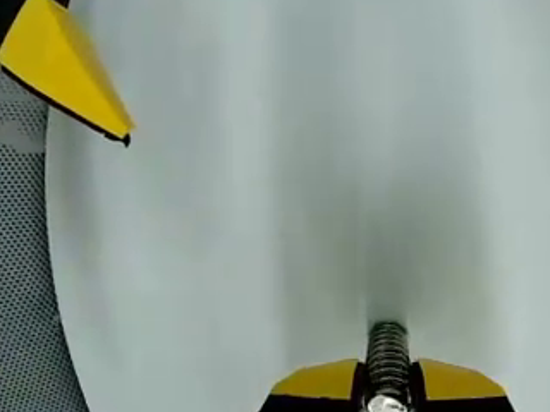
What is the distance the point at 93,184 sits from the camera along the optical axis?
0.185 metres

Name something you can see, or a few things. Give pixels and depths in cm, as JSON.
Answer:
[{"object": "upright spring", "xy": [389, 369], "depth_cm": 10.4}]

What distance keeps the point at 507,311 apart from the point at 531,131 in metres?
0.077

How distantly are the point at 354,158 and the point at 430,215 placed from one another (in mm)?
38

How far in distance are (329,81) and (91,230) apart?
14.7 cm

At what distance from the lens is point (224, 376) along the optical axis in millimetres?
161

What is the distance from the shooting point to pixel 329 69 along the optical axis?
0.478ft

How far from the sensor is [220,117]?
16.1 centimetres

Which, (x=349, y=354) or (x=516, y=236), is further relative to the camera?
(x=349, y=354)

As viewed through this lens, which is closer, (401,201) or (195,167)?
(401,201)

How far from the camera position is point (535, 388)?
0.117 meters

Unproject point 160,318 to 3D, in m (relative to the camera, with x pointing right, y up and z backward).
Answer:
(-0.060, -0.055, -0.172)

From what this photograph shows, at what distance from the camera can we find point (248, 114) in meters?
0.157

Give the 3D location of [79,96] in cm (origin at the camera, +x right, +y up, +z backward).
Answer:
(-5.1, 2.6, -8.0)

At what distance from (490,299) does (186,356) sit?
0.471 feet

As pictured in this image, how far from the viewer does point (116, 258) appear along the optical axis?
18.0 centimetres

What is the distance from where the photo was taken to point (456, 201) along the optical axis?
0.426ft

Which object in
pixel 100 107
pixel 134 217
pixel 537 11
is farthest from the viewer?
pixel 134 217
